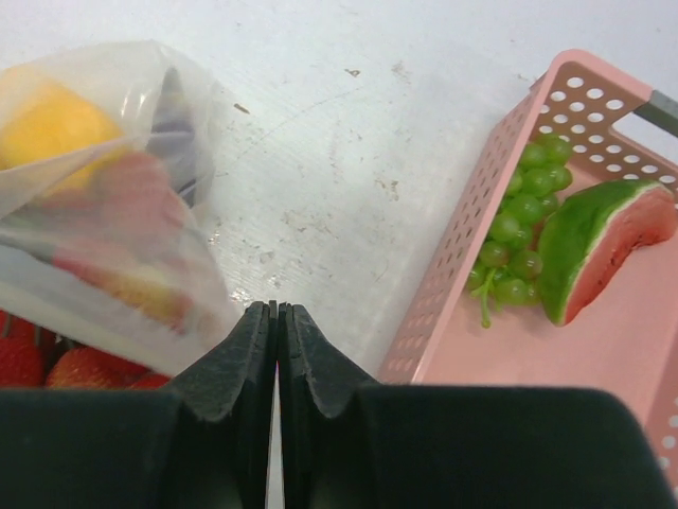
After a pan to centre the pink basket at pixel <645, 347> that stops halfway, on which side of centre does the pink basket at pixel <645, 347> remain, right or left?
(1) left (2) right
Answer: (2) right
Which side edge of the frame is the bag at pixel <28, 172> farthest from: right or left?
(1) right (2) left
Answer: (1) right
